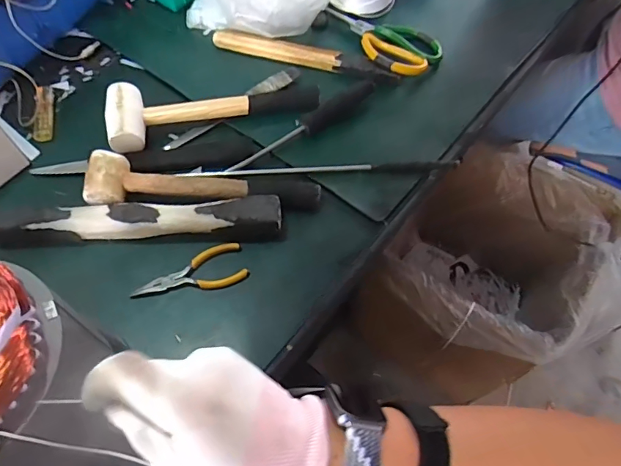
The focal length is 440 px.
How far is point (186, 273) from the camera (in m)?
0.466
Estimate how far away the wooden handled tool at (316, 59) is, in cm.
59.0
